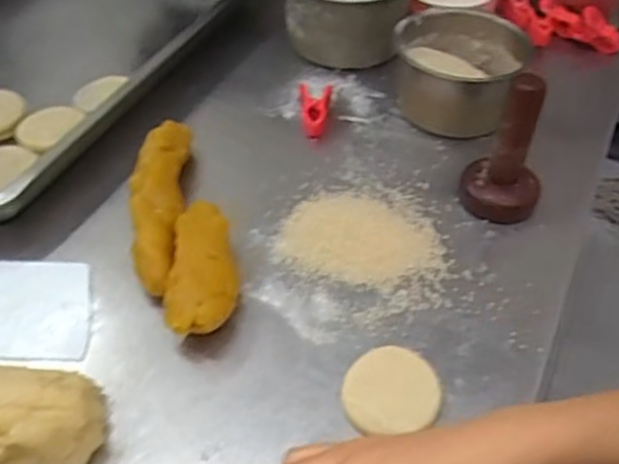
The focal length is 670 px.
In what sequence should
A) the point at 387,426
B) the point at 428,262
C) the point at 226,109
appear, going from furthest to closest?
1. the point at 226,109
2. the point at 428,262
3. the point at 387,426

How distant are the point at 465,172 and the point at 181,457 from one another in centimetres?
34.1

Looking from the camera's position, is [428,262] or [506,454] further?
[428,262]

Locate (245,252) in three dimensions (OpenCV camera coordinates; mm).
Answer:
(-52, 16, 547)

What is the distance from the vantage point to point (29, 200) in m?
0.57

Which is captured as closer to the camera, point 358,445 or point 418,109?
point 358,445

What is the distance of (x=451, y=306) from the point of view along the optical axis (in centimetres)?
51.0

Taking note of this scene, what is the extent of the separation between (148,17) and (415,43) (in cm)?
39.8

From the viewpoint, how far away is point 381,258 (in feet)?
1.78

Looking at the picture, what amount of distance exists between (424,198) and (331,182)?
0.278 feet

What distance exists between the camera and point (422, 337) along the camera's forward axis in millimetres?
491

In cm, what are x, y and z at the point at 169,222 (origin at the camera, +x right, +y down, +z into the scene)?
(-11.0, -0.8, 53.3)

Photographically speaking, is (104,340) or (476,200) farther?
(476,200)

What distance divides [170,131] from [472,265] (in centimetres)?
28.7

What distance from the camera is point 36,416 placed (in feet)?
1.31

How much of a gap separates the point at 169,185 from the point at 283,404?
0.21 meters

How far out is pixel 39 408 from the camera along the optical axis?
40.3 centimetres

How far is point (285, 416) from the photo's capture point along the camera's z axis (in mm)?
451

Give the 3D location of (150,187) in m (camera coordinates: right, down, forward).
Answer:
(-0.128, -0.037, 0.548)

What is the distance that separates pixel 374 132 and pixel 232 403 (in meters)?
0.31

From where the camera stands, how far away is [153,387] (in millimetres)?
465

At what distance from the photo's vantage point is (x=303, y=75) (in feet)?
2.37

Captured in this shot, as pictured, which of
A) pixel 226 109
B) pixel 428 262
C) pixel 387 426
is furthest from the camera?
pixel 226 109
